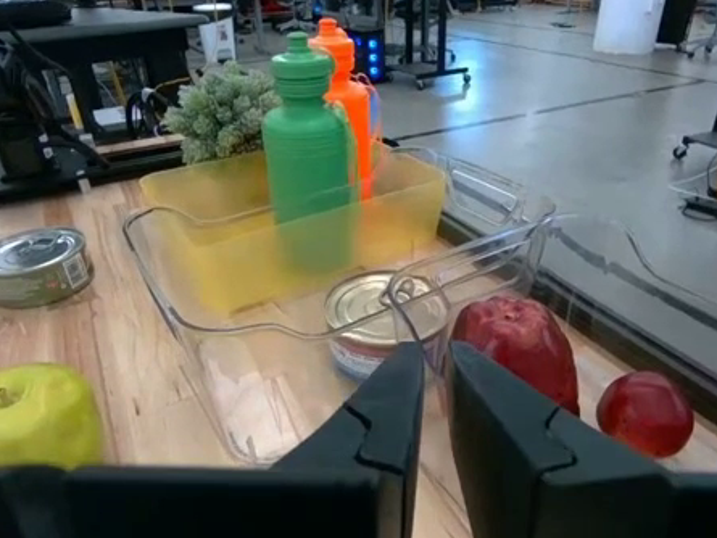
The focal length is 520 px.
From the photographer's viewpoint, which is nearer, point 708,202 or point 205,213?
point 205,213

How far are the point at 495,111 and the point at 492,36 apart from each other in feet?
9.712

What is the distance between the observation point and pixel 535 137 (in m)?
3.538

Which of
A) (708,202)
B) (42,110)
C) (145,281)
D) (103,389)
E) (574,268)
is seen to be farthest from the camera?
(708,202)

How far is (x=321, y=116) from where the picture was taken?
0.422 meters

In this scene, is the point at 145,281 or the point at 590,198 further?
the point at 590,198

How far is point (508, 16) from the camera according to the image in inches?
270.36

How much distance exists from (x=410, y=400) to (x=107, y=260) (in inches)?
20.32

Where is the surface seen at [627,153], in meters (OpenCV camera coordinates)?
(1.691, -0.724, 3.203)

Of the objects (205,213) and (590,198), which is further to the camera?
(590,198)

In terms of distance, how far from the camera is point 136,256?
19.30 inches

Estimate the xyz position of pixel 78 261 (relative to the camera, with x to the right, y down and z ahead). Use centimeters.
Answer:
(-24.7, -0.6, 47.2)

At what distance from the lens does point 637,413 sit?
27.2 cm

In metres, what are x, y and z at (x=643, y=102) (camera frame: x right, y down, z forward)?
(2.340, -1.368, 4.172)

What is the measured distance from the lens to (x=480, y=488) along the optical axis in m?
0.079

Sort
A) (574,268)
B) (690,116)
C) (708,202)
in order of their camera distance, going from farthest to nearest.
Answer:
(690,116) → (708,202) → (574,268)

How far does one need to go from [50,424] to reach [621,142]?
12.332 feet

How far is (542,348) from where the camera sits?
25.3cm

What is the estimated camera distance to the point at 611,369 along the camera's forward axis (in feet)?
1.170

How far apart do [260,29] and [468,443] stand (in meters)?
6.098

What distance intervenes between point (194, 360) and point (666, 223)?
101.69 inches

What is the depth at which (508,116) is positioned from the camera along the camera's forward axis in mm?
3946

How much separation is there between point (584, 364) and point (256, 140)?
1.319ft
